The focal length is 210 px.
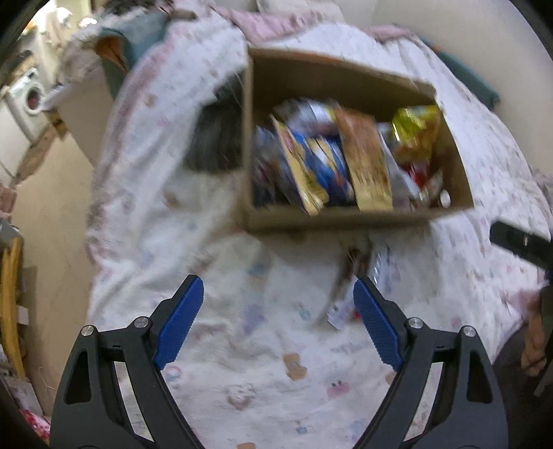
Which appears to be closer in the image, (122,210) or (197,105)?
(122,210)

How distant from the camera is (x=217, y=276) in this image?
0.195 m

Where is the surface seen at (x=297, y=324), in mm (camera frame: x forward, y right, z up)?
(186, 18, -98)

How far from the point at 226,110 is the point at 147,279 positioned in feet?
0.768

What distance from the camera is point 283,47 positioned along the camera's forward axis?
0.494 m

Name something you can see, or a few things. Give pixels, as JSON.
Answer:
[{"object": "box", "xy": [331, 218]}]

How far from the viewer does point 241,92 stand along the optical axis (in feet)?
0.828

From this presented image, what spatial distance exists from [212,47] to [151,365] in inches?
23.67

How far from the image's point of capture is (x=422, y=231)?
0.837 ft

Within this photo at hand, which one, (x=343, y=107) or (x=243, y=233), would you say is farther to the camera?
(x=343, y=107)

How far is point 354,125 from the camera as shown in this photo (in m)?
0.190

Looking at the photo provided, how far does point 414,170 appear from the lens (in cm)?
24.6

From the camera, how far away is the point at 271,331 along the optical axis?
0.180 m

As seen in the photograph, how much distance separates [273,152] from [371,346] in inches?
8.54

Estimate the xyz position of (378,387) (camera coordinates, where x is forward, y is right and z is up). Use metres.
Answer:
(0.154, 0.105, -0.173)

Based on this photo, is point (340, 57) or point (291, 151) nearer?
point (291, 151)

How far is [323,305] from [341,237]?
80 mm

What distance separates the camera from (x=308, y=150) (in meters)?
0.162
